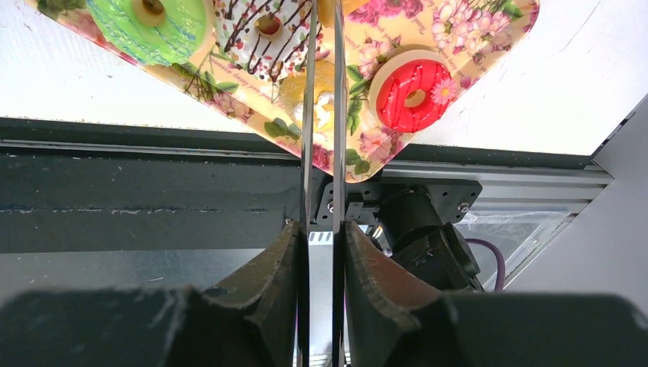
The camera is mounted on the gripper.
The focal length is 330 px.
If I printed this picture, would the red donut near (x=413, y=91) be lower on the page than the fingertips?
no

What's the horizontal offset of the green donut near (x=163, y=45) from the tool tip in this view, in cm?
left: 9.7 cm

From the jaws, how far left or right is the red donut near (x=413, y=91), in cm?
right: 7.0 cm

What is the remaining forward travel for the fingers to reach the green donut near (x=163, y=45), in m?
0.111 m

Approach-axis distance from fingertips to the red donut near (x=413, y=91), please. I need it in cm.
13.9 cm

